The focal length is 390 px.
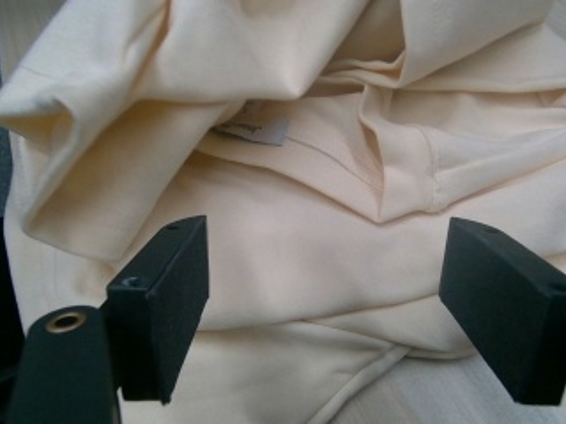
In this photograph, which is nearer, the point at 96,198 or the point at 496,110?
the point at 96,198

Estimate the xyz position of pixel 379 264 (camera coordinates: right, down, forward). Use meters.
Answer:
(0.032, 0.017, 0.129)

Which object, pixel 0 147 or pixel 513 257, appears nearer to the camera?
pixel 513 257

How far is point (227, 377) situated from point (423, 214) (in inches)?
3.61

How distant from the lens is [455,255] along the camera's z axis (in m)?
0.084

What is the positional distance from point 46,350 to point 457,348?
120mm

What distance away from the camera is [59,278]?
5.62 inches

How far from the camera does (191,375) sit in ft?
0.425

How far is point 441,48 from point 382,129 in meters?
0.038

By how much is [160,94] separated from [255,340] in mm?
86

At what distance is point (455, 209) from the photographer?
146 mm

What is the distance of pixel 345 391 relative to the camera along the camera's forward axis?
0.408 feet

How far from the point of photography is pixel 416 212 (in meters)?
0.146

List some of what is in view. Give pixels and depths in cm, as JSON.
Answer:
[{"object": "small label", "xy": [255, 133], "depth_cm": 16.7}, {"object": "folds", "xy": [312, 212], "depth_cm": 14.5}]

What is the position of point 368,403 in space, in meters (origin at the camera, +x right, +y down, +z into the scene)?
(0.027, 0.062, 0.122)

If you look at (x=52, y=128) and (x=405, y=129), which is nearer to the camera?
(x=52, y=128)

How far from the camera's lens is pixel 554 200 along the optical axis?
13.1 centimetres

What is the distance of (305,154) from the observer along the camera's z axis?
0.161m
